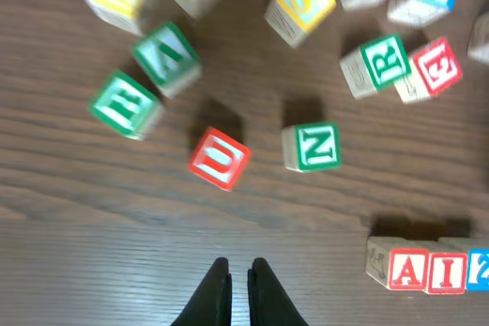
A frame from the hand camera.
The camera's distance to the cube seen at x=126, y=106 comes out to 0.18 m.
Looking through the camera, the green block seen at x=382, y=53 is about 0.20 m away.
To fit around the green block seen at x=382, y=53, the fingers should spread 0.03 m.
